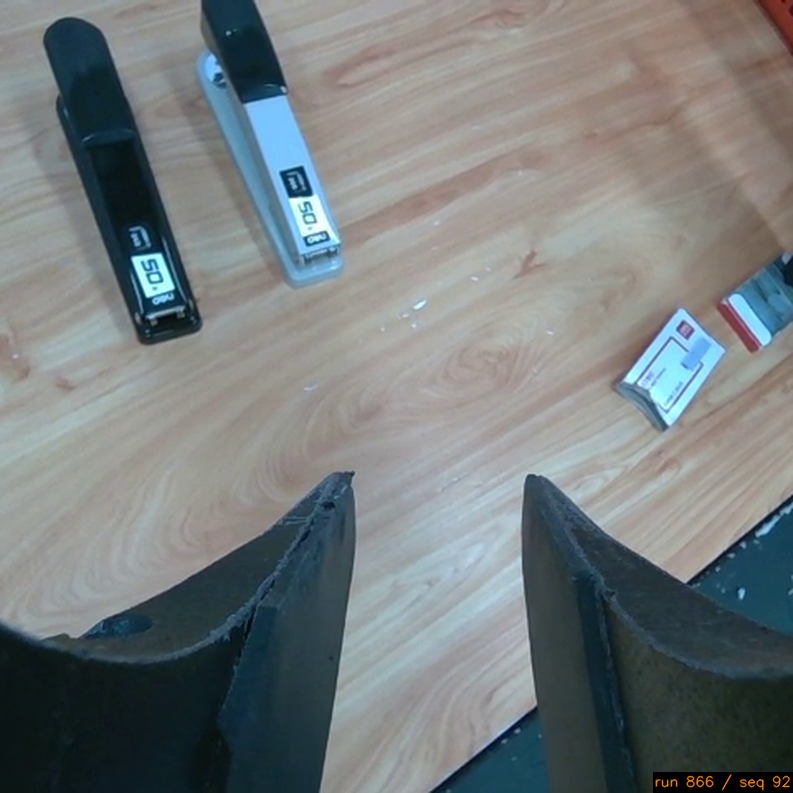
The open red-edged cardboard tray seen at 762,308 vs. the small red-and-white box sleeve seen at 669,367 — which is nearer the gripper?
the small red-and-white box sleeve
